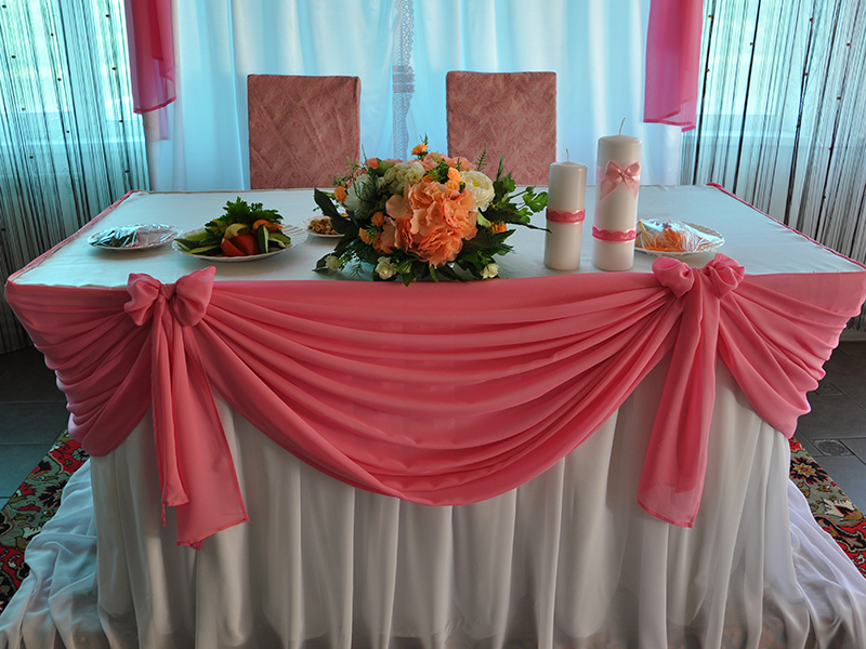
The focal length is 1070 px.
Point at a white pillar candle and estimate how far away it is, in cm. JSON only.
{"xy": [616, 202], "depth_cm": 188.0}
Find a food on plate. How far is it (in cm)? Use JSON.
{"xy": [238, 233], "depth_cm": 200.9}
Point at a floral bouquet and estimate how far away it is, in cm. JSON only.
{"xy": [423, 216], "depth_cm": 175.2}
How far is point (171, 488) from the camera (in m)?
1.817
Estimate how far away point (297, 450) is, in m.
1.873
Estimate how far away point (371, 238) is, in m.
1.809
